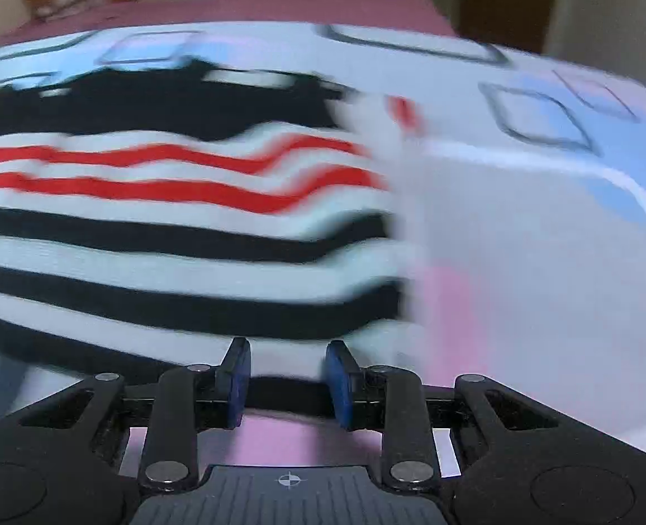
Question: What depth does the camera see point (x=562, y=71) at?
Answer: about 55.7 centimetres

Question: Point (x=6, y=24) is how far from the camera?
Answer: about 119.0 centimetres

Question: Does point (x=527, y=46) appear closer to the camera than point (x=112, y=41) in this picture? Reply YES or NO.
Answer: NO

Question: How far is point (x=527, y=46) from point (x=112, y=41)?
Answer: about 321.7 centimetres

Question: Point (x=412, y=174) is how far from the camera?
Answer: about 31.0 centimetres

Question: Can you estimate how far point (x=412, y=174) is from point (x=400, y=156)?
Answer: about 2.3 centimetres

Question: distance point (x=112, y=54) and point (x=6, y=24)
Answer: about 146.8 centimetres

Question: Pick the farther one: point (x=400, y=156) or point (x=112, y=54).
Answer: point (x=112, y=54)

